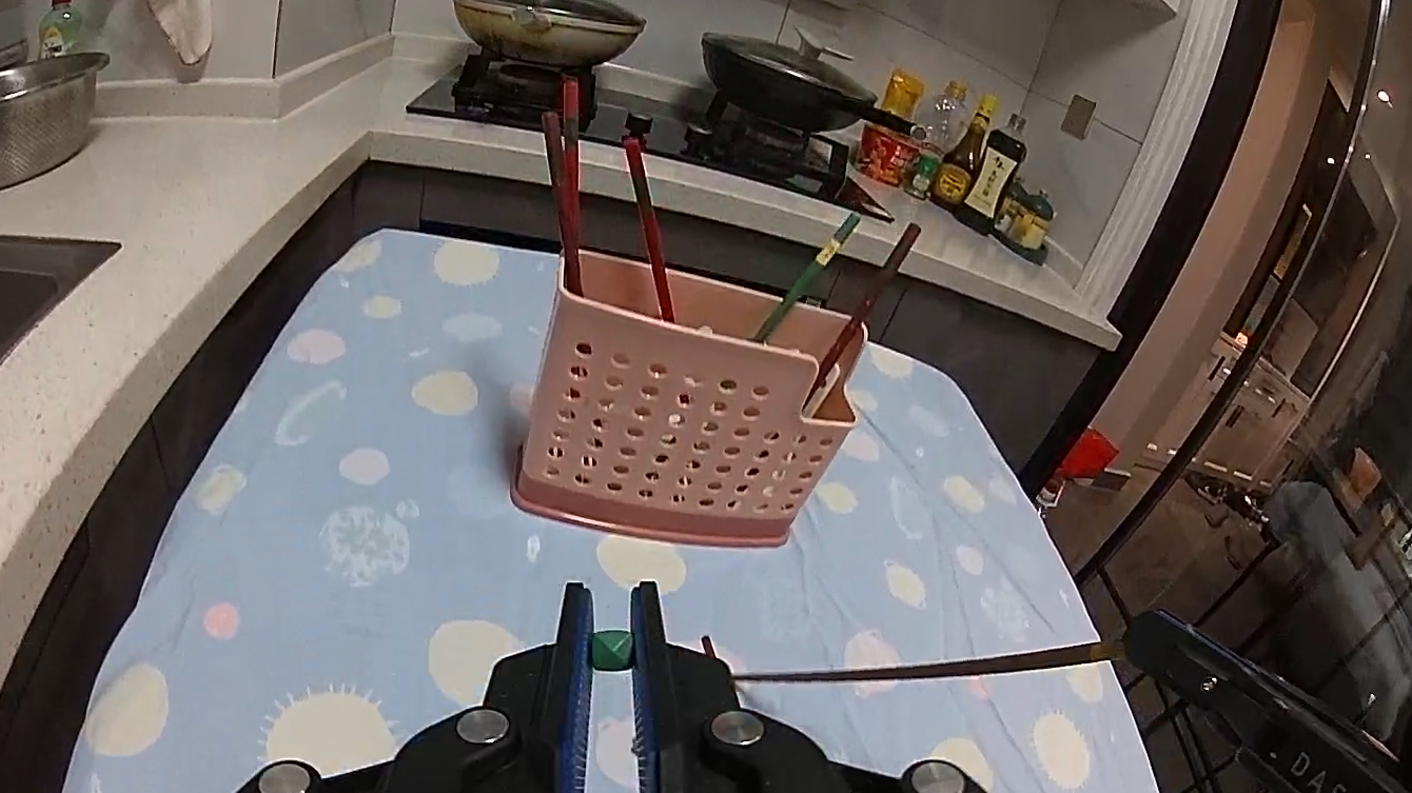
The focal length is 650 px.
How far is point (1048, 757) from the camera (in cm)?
31.8
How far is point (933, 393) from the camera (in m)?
0.645
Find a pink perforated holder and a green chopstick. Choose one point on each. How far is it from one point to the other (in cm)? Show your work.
Pink perforated holder: pixel (659, 430), depth ≈ 34.7 cm
Green chopstick: pixel (810, 273), depth ≈ 35.5 cm
Gap in the image plane ≈ 12.8 cm
Depth gap = 35.5 − 34.7 = 0.8 cm
Total distance = √(gap in the image plane² + depth gap²) = √(12.8² + 0.8²) = 12.8 cm
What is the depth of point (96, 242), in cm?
39.2
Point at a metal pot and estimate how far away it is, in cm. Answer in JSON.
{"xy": [547, 26], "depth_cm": 80.7}
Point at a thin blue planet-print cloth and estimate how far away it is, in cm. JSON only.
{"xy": [342, 577], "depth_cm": 31.3}
